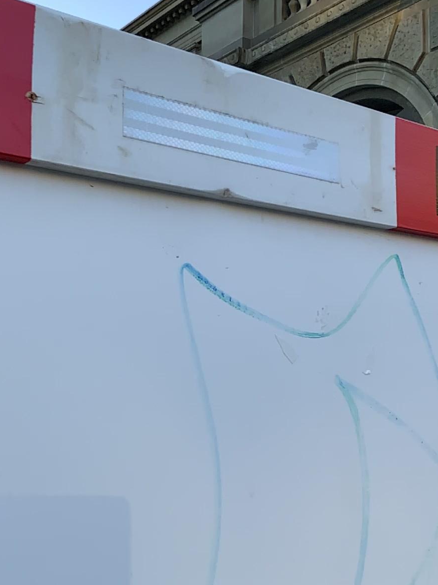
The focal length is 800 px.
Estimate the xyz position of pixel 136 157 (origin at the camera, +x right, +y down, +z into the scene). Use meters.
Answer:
(-0.08, -0.14, 0.80)

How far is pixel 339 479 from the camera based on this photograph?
3.10 ft

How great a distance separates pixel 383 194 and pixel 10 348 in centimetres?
53

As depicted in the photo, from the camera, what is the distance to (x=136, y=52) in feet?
2.58

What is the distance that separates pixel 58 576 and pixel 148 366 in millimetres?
212

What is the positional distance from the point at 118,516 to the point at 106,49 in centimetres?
45

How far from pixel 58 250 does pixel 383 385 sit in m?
0.47

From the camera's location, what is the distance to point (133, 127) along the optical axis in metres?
0.79

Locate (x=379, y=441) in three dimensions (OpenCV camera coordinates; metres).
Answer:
(0.20, 0.19, 0.99)

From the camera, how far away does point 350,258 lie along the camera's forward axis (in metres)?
1.00

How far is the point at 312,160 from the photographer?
37.1 inches

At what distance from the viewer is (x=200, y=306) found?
33.7 inches

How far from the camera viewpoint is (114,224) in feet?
2.63

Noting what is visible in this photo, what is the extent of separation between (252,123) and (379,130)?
22 centimetres

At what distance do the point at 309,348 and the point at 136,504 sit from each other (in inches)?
11.2

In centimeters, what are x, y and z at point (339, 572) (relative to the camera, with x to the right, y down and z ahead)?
(14, 33, 93)

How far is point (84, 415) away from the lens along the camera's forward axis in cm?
76

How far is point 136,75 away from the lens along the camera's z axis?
80cm
